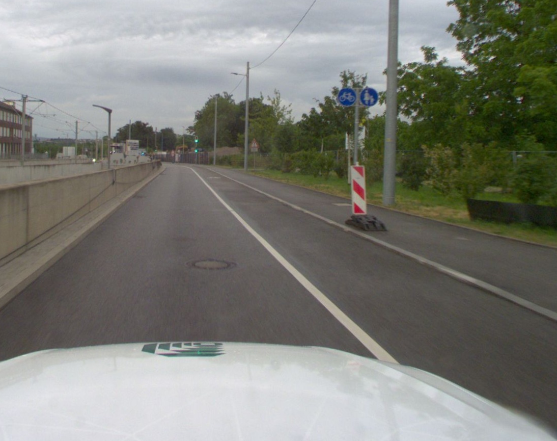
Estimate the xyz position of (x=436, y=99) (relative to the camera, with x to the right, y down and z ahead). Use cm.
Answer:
(1192, -953, 4124)

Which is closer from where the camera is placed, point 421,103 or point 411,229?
point 411,229

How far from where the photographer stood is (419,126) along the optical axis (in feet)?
126

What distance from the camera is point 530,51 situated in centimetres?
3246

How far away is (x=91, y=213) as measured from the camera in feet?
36.4

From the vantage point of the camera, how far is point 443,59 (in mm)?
40957

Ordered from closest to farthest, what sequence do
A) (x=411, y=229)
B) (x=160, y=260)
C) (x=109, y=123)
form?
(x=160, y=260), (x=411, y=229), (x=109, y=123)

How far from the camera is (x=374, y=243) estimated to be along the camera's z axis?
8.82 meters

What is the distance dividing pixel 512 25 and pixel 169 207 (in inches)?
1245

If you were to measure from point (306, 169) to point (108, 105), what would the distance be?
23.6 m

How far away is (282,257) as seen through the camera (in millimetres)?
7446

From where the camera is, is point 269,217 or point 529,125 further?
point 529,125

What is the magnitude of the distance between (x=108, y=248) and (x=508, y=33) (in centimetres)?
3642

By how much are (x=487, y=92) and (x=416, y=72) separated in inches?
194

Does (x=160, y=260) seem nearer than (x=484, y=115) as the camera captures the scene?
Yes

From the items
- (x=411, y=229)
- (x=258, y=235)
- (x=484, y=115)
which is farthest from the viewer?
(x=484, y=115)

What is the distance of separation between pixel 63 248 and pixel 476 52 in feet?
128

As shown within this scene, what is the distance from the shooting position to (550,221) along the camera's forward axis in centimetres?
1054

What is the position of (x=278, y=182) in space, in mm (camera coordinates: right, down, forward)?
(-171, -1968, 25841)

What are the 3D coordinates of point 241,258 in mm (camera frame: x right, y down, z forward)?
(-588, 530, 7267)

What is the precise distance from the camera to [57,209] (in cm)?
855

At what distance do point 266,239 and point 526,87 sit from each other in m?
12.7

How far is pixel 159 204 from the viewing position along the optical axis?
577 inches
